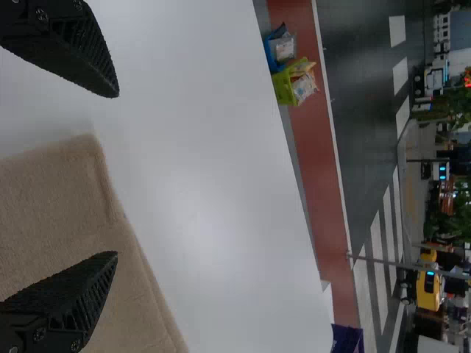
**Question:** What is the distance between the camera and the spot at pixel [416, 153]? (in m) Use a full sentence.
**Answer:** From the viewpoint of this photo, the spot at pixel [416, 153] is 7.39 m away.

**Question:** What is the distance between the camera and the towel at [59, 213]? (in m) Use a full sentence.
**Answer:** From the viewpoint of this photo, the towel at [59, 213] is 0.24 m away.

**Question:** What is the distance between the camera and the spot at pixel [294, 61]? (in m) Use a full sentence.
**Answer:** From the viewpoint of this photo, the spot at pixel [294, 61] is 2.07 m away.

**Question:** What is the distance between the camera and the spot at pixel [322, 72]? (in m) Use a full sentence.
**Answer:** From the viewpoint of this photo, the spot at pixel [322, 72] is 2.86 m away.

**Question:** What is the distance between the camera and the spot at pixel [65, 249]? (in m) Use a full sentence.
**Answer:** From the viewpoint of this photo, the spot at pixel [65, 249] is 0.25 m away.

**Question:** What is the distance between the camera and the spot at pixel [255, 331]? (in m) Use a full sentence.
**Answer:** From the viewpoint of this photo, the spot at pixel [255, 331] is 0.50 m away.

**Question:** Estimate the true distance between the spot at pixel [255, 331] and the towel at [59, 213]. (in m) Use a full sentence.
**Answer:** The distance separating the spot at pixel [255, 331] and the towel at [59, 213] is roughly 0.39 m.

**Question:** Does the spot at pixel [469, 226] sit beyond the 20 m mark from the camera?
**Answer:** No

